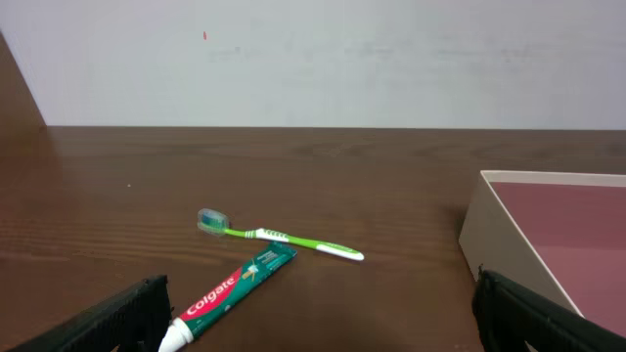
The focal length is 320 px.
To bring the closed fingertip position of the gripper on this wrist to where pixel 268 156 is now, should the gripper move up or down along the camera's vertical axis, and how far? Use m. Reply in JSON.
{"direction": "up", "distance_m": 0.066}

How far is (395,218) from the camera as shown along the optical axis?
387 millimetres

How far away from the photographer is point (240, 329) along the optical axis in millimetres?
264

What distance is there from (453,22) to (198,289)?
0.534 m

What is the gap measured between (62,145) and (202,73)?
28.3cm

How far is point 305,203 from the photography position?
413 millimetres

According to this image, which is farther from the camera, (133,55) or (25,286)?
(133,55)

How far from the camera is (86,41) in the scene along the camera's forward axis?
0.551 metres

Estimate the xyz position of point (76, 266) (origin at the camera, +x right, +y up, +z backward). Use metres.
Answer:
(-0.245, -0.092, -0.322)

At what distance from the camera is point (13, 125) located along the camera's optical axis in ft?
1.910

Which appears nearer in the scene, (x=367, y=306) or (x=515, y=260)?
(x=515, y=260)

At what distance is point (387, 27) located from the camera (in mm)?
520

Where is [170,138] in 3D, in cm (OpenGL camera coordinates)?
(-26.8, 7.1, -58.5)

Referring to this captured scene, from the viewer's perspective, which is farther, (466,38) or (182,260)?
(466,38)

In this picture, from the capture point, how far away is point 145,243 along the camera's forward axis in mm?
351

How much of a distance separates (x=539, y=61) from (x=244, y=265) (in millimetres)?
582

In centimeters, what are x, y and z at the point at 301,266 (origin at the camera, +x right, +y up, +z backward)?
(-1.4, -9.1, -32.2)

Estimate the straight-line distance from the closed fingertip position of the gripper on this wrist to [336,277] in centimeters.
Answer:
22.6

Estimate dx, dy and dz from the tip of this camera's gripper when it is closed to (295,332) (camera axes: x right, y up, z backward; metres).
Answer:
(-0.015, -0.095, -0.166)

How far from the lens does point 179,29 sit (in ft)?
1.756

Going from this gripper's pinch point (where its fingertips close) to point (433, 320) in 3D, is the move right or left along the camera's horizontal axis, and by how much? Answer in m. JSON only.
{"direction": "right", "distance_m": 0.102}

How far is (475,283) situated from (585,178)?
0.470ft

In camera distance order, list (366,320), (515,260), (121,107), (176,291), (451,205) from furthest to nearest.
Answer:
(121,107), (451,205), (176,291), (366,320), (515,260)

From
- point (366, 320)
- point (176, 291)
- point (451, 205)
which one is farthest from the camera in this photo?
point (451, 205)

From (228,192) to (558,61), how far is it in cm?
58.6

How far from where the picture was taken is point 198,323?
0.250 meters

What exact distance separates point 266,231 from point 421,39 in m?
0.410
